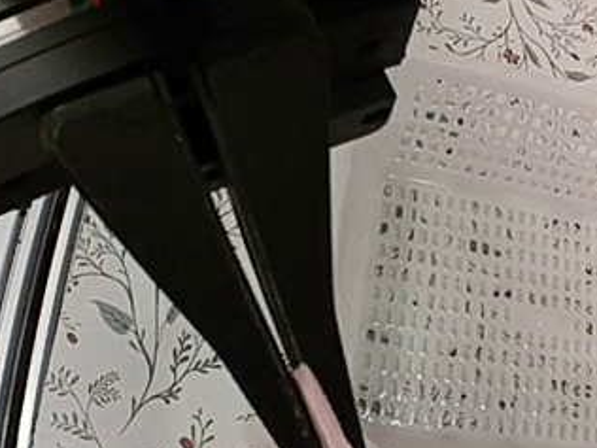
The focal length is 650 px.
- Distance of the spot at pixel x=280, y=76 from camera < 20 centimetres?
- yes
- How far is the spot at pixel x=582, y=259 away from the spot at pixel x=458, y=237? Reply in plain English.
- 10.3 centimetres or so.
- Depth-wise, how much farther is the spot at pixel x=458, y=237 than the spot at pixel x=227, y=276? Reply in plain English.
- Something like 35.9 centimetres.
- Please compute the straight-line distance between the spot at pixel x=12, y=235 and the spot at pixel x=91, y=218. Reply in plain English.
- It comes to 6.1 centimetres.
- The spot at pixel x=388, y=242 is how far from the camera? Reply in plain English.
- Somewhere near 45.1 centimetres.
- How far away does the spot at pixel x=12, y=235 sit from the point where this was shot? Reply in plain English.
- Roughly 43.5 centimetres from the viewpoint.
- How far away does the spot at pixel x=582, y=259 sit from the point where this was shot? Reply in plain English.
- Roughly 46.0 centimetres.
